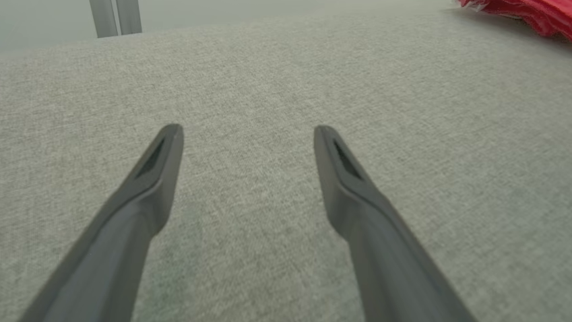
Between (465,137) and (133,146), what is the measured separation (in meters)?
0.161

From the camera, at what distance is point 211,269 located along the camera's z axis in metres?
0.105

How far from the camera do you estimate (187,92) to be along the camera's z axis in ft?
0.585

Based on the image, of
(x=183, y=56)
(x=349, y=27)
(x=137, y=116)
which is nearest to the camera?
(x=137, y=116)

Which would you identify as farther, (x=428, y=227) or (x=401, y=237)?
(x=428, y=227)

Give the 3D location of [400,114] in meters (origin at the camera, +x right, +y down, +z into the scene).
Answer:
(0.061, -0.026, 0.184)

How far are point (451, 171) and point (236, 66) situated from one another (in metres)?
0.136

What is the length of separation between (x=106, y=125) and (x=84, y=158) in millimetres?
24

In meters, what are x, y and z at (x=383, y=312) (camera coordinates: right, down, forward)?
(0.018, 0.029, 0.070)

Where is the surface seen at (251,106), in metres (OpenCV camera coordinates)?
(-0.018, -0.030, 0.174)

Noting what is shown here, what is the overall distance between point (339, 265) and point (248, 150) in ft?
0.198

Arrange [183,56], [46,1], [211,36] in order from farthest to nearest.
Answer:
1. [46,1]
2. [211,36]
3. [183,56]

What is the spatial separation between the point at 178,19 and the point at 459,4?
44.5 centimetres

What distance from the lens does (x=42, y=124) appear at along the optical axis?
14.3 cm

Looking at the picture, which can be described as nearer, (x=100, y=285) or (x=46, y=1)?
(x=100, y=285)

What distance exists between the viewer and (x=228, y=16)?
0.614 metres

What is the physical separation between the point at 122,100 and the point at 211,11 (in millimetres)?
498

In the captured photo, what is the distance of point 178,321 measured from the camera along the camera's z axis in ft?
0.305

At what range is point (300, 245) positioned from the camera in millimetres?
116

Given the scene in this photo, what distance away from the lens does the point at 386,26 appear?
30.5 centimetres

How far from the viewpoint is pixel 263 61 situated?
21.9cm

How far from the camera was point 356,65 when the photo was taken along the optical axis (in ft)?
0.740

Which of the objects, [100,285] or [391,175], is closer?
[100,285]
